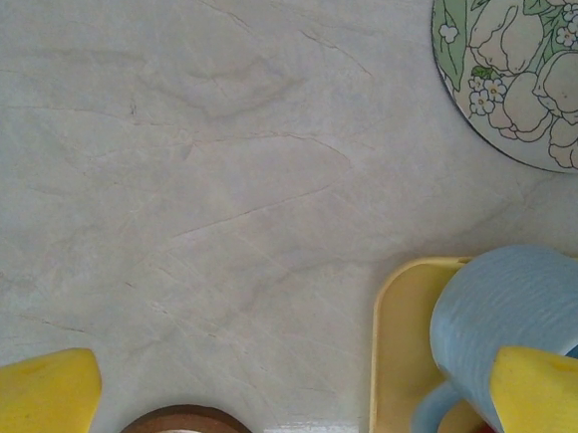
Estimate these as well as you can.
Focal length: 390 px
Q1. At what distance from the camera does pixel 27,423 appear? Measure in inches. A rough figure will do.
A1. roughly 3 in

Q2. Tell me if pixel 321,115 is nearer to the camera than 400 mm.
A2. yes

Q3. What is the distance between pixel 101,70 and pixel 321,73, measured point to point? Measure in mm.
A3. roughly 134 mm

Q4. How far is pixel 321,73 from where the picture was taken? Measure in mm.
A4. roughly 242 mm

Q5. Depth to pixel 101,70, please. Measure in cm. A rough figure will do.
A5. roughly 24 cm

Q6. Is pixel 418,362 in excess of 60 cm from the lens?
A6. no

